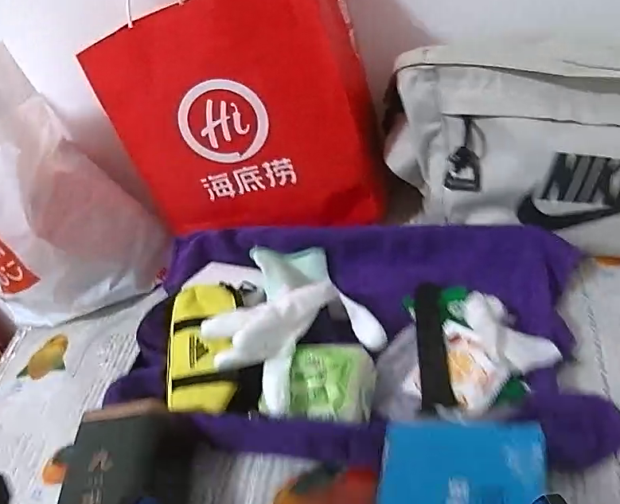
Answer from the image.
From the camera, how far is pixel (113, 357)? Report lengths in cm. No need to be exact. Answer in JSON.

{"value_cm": 47}

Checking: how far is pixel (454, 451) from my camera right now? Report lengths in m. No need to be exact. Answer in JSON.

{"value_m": 0.23}

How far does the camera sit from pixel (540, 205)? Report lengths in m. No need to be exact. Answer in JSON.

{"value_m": 0.38}

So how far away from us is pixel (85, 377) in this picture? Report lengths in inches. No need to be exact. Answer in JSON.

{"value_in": 18}

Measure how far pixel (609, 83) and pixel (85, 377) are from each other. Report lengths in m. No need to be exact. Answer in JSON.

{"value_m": 0.56}

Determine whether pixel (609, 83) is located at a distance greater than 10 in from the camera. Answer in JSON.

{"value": true}

